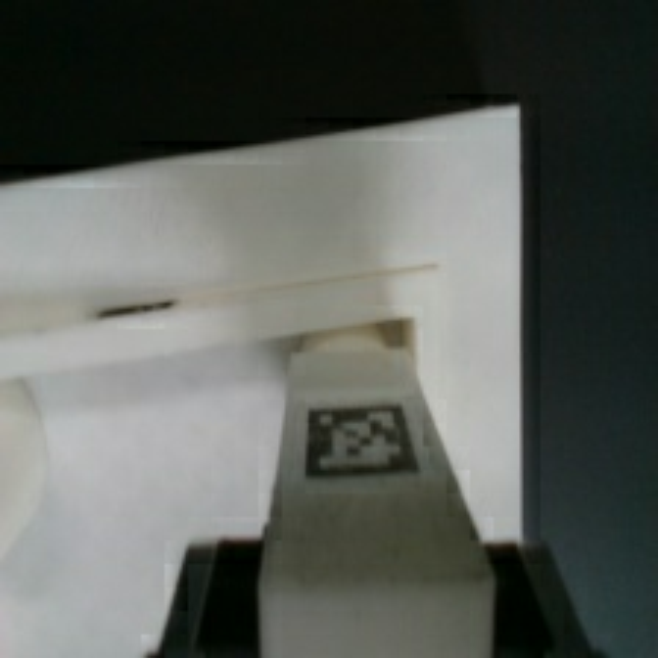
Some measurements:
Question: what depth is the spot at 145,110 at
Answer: 14.3 cm

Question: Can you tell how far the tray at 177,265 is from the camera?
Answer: 12.2 cm

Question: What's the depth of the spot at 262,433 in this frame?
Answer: 15.5 cm

